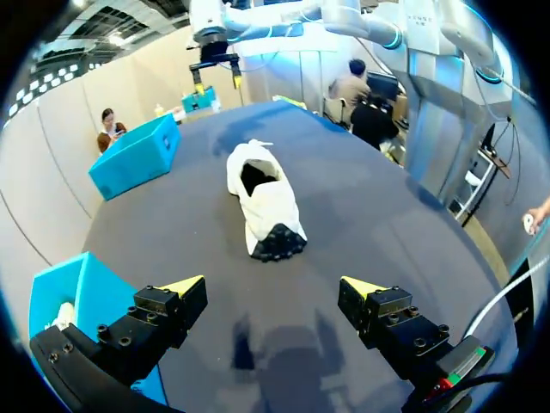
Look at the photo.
How far is the spot at pixel [302, 302] from me, looking through this camera?
Answer:
21.8 cm
From where the camera stands, is the spot at pixel [358, 195] or the spot at pixel [363, 318] closer?
Answer:
the spot at pixel [363, 318]
Report the depth value at the spot at pixel [314, 74].
Answer:
179.0 cm
Report the depth value at the spot at pixel [210, 294].
Answer:
23.4 cm
What is the distance between the camera and the spot at pixel [422, 224]?
Answer:
27.7 cm
need distance the spot at pixel [314, 74] to the spot at pixel [302, 302]
Answer:
247.3 cm
Compute the depth of the spot at pixel [404, 211] in camera coordinates.
Answer:
30.6 cm
